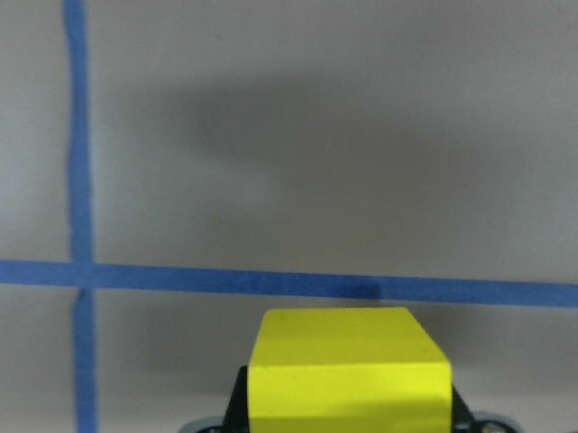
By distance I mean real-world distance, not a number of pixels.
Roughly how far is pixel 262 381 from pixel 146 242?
95 millimetres

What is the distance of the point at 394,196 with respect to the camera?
18.4 cm

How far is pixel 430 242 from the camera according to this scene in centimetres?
18.6

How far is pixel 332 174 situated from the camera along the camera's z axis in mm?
185

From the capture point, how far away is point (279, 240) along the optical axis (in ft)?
0.62

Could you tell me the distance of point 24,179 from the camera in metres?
0.19

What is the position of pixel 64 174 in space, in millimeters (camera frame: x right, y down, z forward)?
(-91, -17, 191)

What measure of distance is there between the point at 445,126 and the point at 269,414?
12.6 cm

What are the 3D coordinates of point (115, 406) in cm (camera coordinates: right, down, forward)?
(-7.5, 8.3, 20.2)

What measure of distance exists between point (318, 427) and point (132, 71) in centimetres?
14.8

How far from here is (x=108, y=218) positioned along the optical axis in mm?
192

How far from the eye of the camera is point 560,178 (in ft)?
0.59

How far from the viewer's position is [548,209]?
0.18 metres

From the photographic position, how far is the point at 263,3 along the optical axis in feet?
0.59

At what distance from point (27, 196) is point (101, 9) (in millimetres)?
81

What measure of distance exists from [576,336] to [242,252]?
14.4 centimetres

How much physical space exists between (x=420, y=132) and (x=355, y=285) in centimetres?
6.7

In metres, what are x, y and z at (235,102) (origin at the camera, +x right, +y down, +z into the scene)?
(-0.021, -0.045, 0.184)
